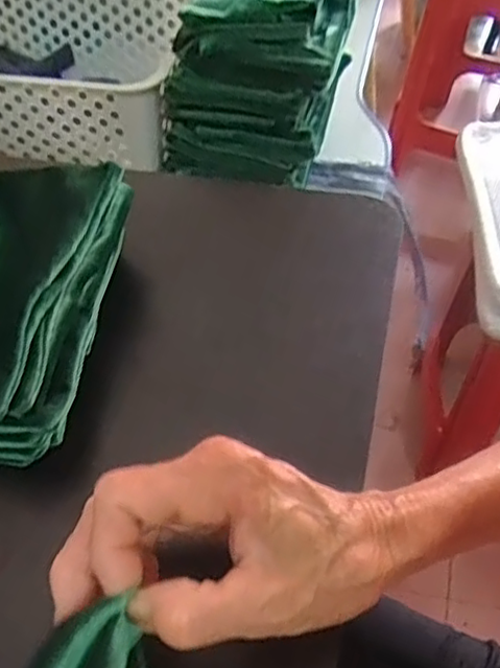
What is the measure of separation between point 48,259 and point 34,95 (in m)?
0.283

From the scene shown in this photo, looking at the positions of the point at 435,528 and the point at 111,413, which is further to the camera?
the point at 111,413

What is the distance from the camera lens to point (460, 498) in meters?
0.269

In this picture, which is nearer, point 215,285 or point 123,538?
point 123,538

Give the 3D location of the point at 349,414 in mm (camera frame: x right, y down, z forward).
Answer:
(54, 44, 373)

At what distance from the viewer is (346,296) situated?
0.426 m

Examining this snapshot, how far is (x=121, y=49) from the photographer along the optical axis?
2.546ft

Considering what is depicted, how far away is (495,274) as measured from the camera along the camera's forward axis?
0.849 meters

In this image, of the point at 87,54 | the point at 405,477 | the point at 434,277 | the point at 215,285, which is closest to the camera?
the point at 215,285

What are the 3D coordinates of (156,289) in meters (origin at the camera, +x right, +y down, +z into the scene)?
(-0.059, -0.026, 0.442)

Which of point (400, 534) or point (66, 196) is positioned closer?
point (400, 534)

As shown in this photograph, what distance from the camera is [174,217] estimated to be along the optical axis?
467 millimetres

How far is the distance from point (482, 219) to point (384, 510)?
29.27 inches

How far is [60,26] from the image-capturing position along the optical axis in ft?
2.548

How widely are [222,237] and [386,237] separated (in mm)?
104

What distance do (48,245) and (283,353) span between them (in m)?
0.144

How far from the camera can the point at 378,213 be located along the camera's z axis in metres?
0.472

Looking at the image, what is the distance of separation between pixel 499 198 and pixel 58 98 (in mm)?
608

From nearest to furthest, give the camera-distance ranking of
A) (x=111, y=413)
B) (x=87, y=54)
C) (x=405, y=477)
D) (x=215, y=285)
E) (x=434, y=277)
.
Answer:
(x=111, y=413) < (x=215, y=285) < (x=87, y=54) < (x=405, y=477) < (x=434, y=277)

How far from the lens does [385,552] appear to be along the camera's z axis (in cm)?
24.9

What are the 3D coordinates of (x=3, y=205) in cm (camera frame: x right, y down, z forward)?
(-14.4, -7.3, 41.9)

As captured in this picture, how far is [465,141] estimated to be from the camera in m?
1.105

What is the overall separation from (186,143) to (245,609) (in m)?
0.434
